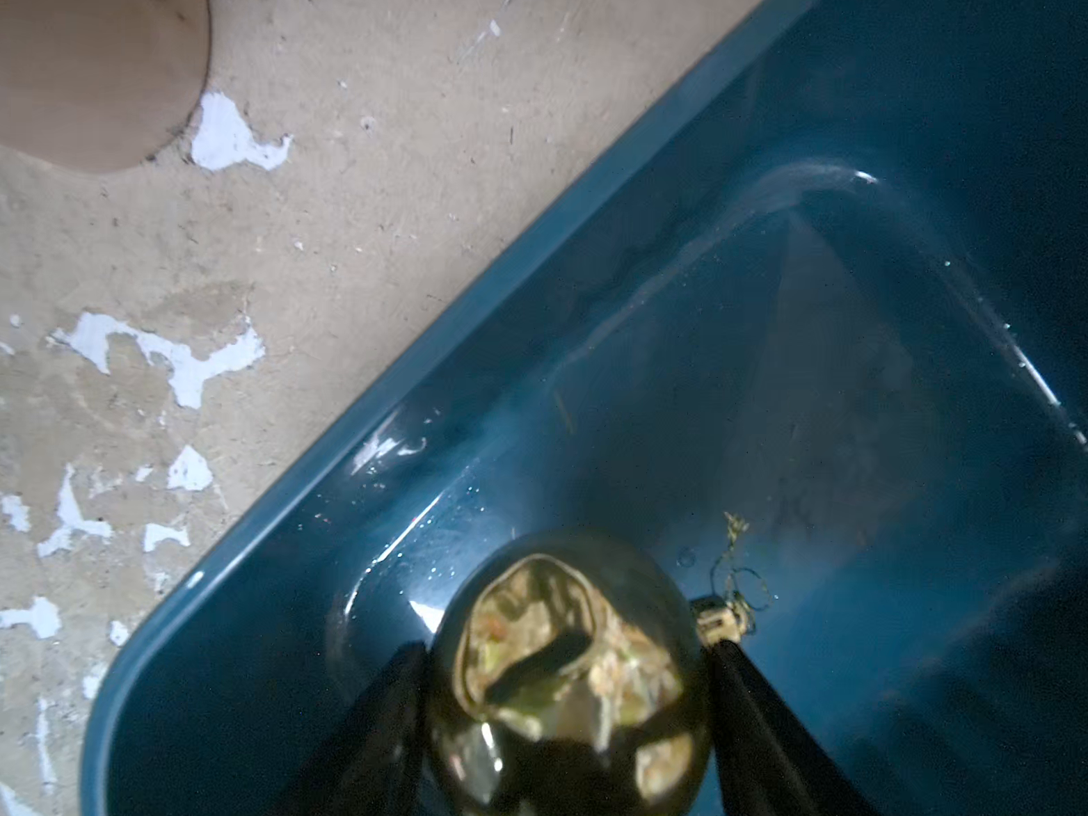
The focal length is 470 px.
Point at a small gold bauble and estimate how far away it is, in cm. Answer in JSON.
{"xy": [568, 703], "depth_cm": 7.4}
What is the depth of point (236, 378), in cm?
14.8
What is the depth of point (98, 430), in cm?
15.1
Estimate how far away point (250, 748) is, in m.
0.11
